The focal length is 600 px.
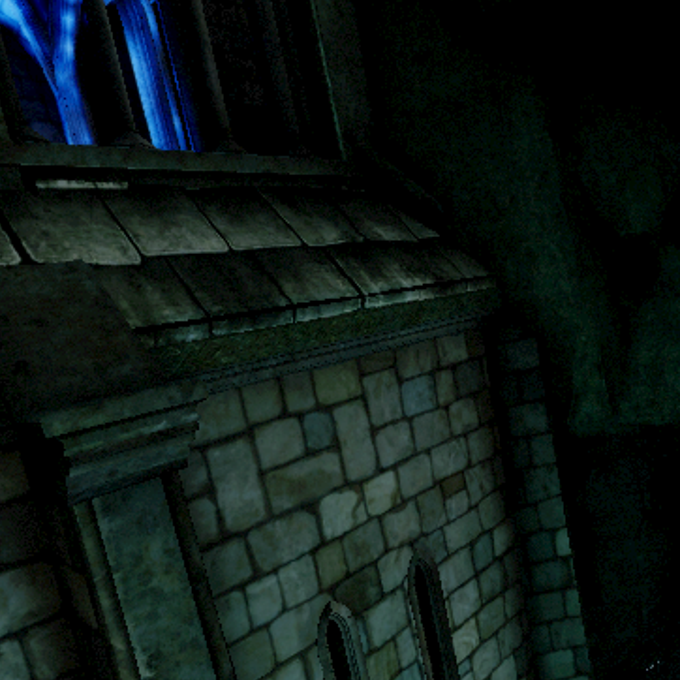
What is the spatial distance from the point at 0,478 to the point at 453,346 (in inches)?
143

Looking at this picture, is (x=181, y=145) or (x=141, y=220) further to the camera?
(x=181, y=145)

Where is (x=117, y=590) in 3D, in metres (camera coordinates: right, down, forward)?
(-1.06, 1.23, 2.98)

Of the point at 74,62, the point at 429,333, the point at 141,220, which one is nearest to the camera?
the point at 141,220

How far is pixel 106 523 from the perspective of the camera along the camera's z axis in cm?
299

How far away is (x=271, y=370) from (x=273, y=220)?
1.29m

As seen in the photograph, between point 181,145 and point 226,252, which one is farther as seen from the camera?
point 181,145

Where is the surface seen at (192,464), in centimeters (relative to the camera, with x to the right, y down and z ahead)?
(-90, 80, 387)

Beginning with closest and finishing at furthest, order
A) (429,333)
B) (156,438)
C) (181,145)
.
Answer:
(156,438)
(429,333)
(181,145)

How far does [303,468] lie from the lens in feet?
14.3

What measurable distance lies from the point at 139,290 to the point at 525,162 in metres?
3.37

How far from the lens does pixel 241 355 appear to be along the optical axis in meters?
3.94

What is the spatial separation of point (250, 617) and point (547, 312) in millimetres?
3648

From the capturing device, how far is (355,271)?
4.81 meters

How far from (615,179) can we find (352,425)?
3.16 meters

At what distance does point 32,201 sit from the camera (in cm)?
404

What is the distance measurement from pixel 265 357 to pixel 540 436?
3.12m

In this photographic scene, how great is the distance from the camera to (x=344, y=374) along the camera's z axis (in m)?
4.70

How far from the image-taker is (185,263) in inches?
163

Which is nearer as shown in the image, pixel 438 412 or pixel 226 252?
pixel 226 252

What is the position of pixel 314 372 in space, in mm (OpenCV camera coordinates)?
(-165, 260, 4522)

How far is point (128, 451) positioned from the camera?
113 inches

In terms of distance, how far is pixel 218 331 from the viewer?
3867mm
